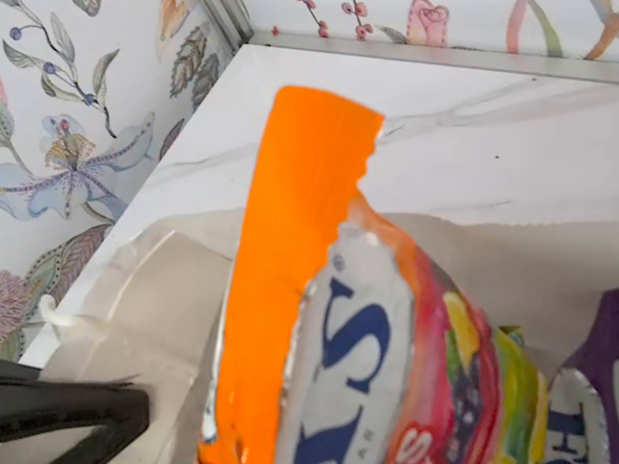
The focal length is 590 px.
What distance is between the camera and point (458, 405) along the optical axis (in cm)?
13.5

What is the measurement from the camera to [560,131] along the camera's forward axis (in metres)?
0.50

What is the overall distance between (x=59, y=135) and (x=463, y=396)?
61.9cm

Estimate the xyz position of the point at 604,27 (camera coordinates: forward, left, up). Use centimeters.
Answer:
(52.4, -24.7, 16.2)

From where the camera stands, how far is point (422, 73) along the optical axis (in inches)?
23.55

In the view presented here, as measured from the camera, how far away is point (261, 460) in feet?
0.29

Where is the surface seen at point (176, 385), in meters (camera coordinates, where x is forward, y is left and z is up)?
(0.206, 0.049, -0.052)

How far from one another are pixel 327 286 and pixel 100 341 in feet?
0.37

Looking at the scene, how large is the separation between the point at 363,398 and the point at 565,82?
0.49 m

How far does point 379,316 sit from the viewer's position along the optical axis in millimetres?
112

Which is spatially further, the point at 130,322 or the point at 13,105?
the point at 13,105

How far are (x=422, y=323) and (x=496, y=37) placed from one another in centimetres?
52.8

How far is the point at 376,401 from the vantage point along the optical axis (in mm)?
111

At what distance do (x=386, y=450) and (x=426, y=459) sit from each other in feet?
0.05

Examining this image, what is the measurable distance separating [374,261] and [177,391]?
0.401 feet

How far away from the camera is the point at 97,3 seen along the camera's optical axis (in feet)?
2.11

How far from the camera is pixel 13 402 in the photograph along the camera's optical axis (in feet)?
0.53

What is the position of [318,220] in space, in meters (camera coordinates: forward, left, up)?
(0.099, -0.001, 0.002)

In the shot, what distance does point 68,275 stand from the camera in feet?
2.29
